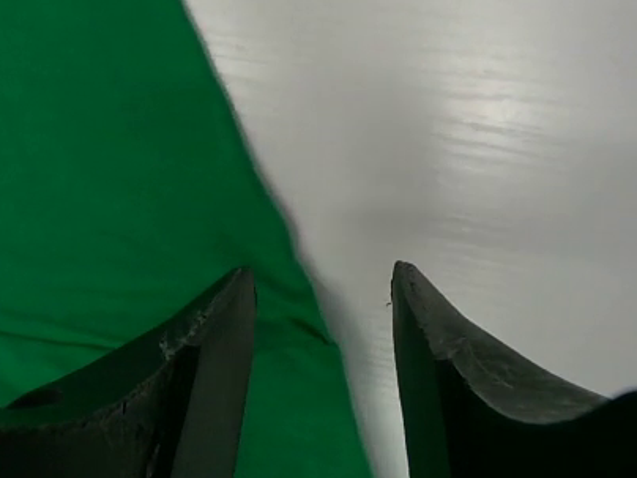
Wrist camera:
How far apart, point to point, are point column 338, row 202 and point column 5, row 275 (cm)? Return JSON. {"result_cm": 11.5}
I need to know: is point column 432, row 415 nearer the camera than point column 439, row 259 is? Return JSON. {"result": true}
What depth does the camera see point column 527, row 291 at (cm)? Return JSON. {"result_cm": 19.7}
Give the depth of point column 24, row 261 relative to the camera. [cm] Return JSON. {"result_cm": 21.2}
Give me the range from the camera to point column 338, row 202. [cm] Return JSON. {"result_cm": 19.7}
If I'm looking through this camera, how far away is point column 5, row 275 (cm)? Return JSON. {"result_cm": 21.4}
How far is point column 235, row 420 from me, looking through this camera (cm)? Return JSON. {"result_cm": 12.4}
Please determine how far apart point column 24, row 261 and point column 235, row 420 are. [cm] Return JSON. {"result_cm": 12.3}
